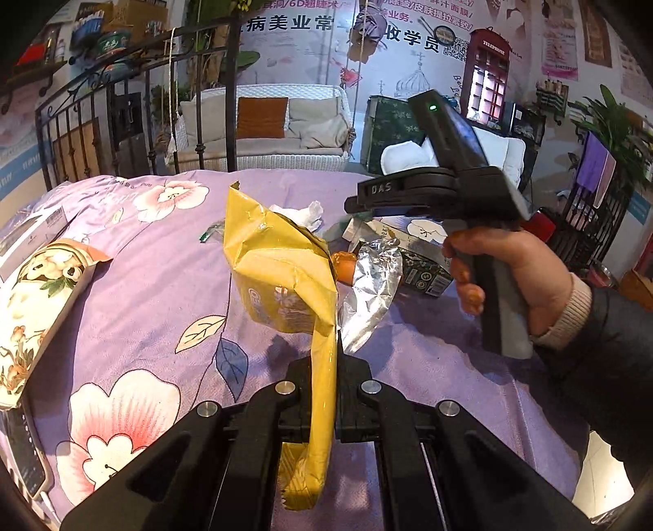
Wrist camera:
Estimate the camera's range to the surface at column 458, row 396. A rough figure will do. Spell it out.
One hundred fifty-eight millimetres
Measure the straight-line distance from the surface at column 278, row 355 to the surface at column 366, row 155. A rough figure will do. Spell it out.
Two thousand three hundred twenty-two millimetres
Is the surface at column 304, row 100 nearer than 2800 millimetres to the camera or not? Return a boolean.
True
